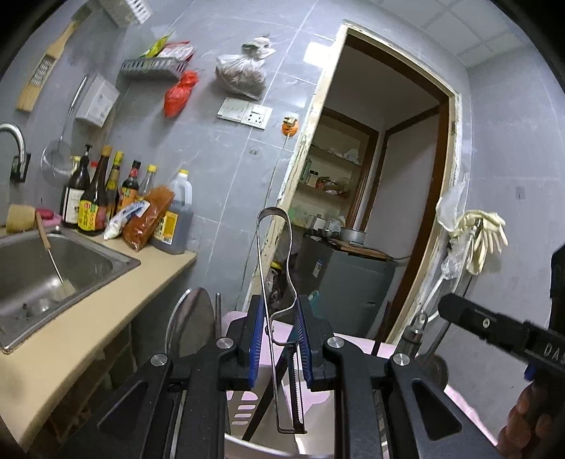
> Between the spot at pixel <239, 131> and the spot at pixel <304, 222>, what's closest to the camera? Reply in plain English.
The spot at pixel <239, 131>, I think.
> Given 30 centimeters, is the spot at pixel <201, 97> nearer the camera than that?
No.
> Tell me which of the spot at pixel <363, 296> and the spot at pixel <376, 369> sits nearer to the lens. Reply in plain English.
The spot at pixel <376, 369> is nearer.
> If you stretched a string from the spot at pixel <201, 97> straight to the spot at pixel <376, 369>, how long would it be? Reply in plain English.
~83 centimeters
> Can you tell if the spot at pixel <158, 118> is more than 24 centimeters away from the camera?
Yes.
